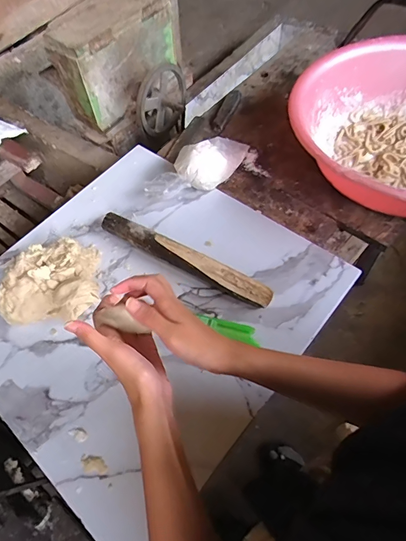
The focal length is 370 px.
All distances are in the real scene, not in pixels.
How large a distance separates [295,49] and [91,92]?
0.528 metres

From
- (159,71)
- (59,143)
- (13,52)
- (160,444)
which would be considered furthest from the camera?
(13,52)

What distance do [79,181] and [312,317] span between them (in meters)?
0.928

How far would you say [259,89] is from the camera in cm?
84.0

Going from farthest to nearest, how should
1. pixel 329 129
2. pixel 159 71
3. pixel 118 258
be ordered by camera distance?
pixel 159 71 → pixel 329 129 → pixel 118 258

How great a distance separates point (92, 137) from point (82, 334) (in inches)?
33.77

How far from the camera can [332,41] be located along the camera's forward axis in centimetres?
89.9

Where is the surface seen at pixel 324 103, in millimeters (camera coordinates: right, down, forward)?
(233, -322, 715)

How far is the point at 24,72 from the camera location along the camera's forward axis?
1501mm

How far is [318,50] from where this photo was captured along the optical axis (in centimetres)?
91.1

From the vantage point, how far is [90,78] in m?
0.928

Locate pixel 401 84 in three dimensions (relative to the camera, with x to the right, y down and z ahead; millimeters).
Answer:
(402, -380, 762)

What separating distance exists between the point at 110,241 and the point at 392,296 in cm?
124.2

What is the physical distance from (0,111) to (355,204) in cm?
117.1

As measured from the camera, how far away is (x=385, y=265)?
1.622m

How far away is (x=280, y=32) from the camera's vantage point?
2.221 meters

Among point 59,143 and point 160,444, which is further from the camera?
point 59,143

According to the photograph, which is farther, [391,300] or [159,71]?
[391,300]

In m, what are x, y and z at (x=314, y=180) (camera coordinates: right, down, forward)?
(0.201, -0.163, 0.678)

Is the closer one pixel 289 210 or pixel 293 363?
pixel 293 363

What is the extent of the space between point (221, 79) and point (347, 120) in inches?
55.44

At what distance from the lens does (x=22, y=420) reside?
0.502 meters

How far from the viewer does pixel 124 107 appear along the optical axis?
1.063 metres
